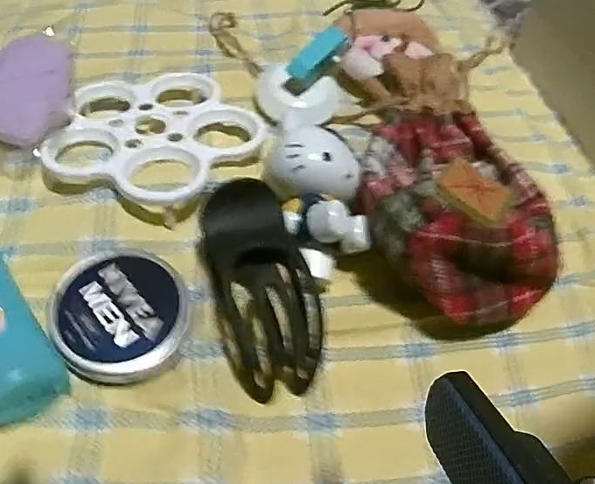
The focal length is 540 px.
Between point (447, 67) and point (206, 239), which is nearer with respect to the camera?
point (206, 239)

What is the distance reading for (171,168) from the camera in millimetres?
270

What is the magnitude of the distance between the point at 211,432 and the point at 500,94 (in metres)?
0.319

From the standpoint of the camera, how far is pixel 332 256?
25.5cm

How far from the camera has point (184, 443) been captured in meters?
0.186

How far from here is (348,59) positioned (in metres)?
0.343

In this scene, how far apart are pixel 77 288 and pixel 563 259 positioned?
251 millimetres

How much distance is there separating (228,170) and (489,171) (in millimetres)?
142

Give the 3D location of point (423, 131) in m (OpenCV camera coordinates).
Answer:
(0.071, -0.060, 0.292)

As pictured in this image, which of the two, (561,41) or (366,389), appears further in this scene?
(561,41)

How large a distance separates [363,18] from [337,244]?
19.0 centimetres

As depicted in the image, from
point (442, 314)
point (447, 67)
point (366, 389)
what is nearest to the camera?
point (366, 389)

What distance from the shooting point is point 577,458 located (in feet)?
0.677

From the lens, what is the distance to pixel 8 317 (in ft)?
0.642

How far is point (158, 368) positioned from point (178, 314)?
24 millimetres

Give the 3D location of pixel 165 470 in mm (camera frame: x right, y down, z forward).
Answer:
(-45, 83, 178)

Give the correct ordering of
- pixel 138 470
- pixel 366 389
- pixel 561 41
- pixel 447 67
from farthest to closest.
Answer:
1. pixel 561 41
2. pixel 447 67
3. pixel 366 389
4. pixel 138 470

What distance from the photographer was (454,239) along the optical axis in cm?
23.3

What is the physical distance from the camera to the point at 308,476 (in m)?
0.187

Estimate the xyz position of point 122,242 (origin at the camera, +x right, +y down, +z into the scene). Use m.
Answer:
(-0.080, 0.001, 0.238)

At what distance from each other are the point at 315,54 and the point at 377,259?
14.1 cm

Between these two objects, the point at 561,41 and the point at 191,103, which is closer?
the point at 191,103

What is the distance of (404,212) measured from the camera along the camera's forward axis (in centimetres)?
24.0
